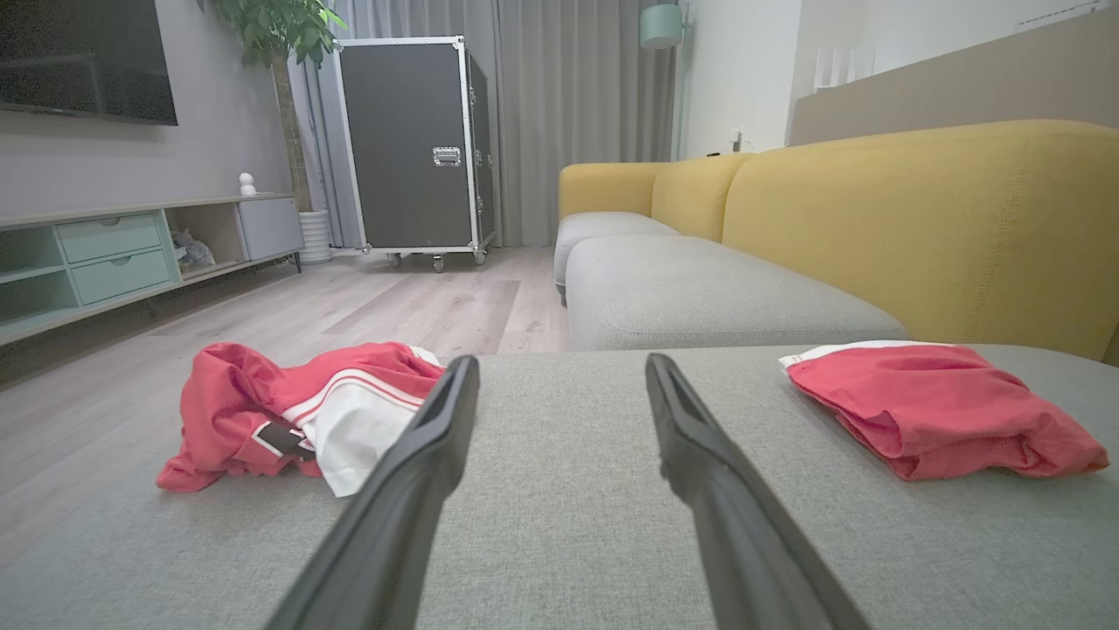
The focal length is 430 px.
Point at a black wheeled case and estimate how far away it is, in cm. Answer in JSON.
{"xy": [412, 140], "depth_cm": 248.0}
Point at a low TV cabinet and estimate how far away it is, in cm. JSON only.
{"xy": [122, 254], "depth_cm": 159.0}
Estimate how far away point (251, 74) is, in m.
2.77
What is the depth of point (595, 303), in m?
0.89
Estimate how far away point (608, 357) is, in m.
0.50
